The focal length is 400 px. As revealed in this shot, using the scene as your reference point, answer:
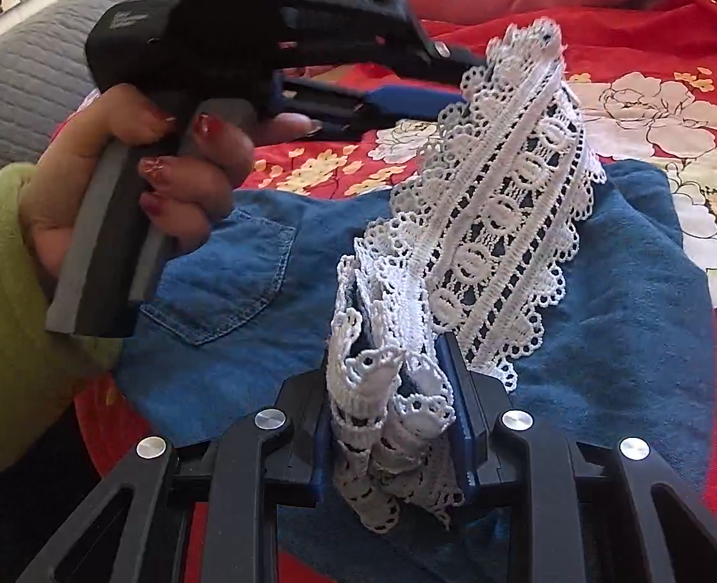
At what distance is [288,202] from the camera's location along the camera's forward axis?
274 mm

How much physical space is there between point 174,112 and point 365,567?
173 mm

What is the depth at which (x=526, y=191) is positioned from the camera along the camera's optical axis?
0.13 meters

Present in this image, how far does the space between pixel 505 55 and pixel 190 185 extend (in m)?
0.14

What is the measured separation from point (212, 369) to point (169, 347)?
1.54 inches

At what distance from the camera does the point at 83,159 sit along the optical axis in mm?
127

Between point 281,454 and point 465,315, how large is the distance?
0.07m

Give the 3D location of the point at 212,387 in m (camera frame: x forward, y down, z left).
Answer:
(0.171, 0.045, 0.068)

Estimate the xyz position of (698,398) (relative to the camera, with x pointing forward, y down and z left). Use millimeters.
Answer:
(88, 39, -106)

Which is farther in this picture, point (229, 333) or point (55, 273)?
point (229, 333)

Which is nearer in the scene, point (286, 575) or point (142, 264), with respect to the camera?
point (286, 575)

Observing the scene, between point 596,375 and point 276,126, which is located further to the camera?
point 276,126

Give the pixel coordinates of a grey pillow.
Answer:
[10, 81]

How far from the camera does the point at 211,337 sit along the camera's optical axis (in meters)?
0.20

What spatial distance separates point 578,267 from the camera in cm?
14.1

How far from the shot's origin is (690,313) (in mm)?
107

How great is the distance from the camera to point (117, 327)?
0.13 metres

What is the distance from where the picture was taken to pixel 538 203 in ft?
0.43
